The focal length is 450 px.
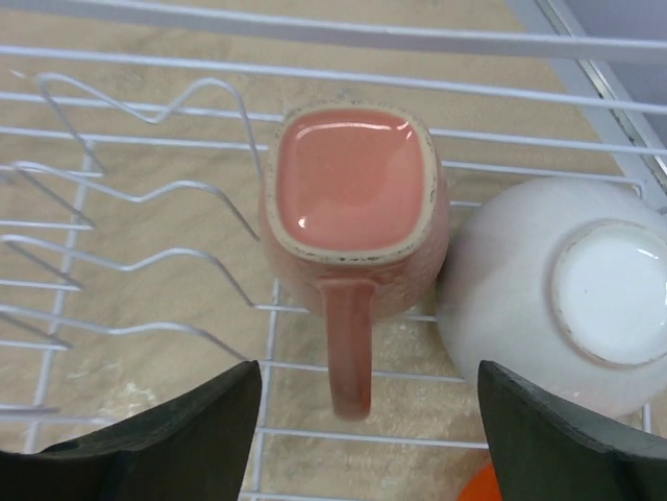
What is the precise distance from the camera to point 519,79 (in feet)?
0.892

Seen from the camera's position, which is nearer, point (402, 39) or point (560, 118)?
point (402, 39)

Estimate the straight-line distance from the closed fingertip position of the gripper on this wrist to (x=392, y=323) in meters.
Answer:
0.104

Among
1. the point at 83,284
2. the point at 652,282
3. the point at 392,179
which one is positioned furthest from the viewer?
the point at 83,284

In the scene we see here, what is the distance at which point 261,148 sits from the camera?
26.6 centimetres

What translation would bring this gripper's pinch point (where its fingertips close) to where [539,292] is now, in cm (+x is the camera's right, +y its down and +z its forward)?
(6.6, -2.2, 1.8)

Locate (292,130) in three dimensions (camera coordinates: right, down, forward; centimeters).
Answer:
(-1.1, -3.4, 13.2)

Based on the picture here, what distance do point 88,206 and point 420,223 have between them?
222mm

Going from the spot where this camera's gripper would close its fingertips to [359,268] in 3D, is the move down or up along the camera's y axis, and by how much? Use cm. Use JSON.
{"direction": "up", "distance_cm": 3.3}

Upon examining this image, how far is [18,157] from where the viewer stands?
0.924ft

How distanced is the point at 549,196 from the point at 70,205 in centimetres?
25.3

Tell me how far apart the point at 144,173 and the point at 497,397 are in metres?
0.232

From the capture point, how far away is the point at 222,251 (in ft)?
0.855

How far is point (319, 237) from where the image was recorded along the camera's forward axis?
0.123 metres

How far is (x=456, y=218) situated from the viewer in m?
0.257

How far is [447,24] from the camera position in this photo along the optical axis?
0.924ft

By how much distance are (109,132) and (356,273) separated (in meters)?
0.220

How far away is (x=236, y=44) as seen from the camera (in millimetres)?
286

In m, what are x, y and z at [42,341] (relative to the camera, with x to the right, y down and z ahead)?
(-0.158, 0.050, 0.259)

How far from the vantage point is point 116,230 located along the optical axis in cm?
26.7

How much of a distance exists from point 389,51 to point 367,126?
175mm

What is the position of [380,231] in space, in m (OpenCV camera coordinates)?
(0.013, -0.005, 0.122)

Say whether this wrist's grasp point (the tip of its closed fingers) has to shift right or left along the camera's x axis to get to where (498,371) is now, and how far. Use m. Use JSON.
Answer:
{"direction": "right", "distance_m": 0.035}

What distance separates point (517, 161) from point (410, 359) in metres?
0.133

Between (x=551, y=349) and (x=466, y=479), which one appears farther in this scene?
(x=466, y=479)

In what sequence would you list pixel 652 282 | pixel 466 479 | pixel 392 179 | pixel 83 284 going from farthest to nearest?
1. pixel 83 284
2. pixel 466 479
3. pixel 652 282
4. pixel 392 179

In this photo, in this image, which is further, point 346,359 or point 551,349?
point 551,349
